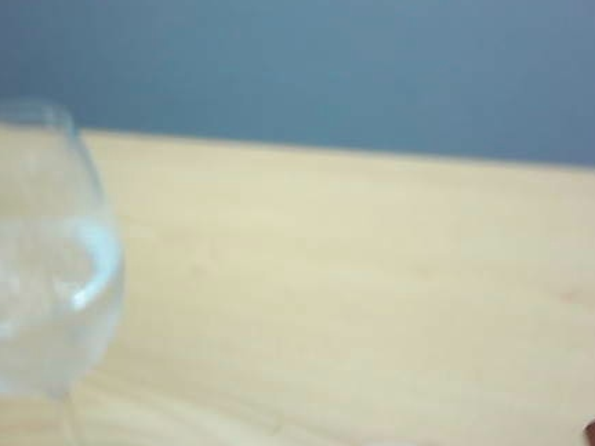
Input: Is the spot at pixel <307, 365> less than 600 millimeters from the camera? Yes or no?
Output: yes
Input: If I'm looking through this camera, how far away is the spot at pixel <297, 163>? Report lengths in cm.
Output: 63.3 centimeters
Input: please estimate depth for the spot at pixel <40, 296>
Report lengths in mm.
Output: 198 millimeters
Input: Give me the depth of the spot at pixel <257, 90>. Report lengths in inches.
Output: 71.1 inches
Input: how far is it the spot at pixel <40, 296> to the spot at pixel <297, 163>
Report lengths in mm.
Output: 450 millimeters
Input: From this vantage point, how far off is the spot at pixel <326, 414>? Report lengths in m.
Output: 0.349 meters
